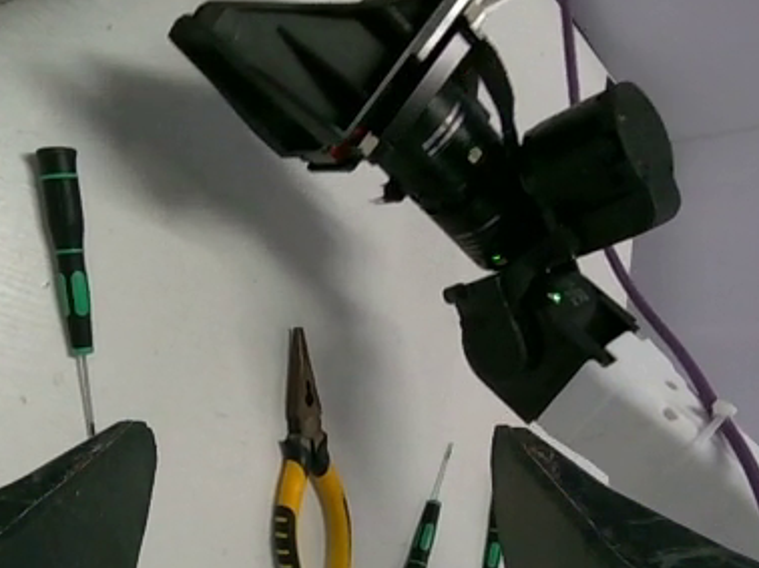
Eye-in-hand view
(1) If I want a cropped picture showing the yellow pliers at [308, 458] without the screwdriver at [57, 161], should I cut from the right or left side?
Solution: left
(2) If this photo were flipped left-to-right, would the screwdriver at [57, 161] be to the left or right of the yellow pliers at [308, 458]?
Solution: right
